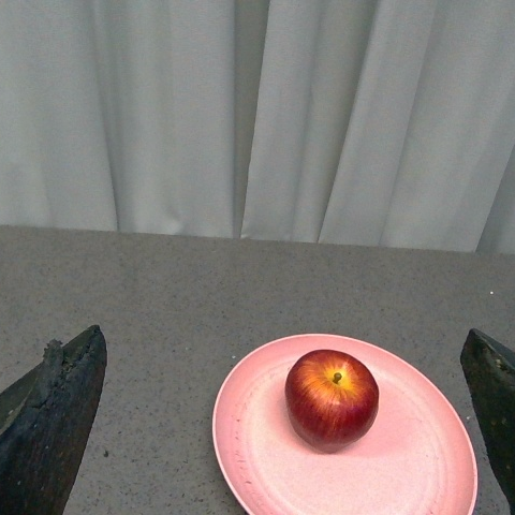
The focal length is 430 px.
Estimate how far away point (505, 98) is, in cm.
57.5
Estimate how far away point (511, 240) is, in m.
0.714
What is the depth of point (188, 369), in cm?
46.1
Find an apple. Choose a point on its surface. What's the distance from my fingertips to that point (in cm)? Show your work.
Where the fingertips would meet: at (284, 342), depth ≈ 10.2 cm
Apple: at (330, 388), depth ≈ 35.6 cm
Forward = object depth − fingertip depth = 35.6 − 10.2 = 25.4 cm
Right of the fingertips ≈ 6.5 cm
Down from the fingertips ≈ 8.5 cm
Distance = √(forward² + right² + down²) = √(25.4² + 6.5² + 8.5²) = 27.6 cm
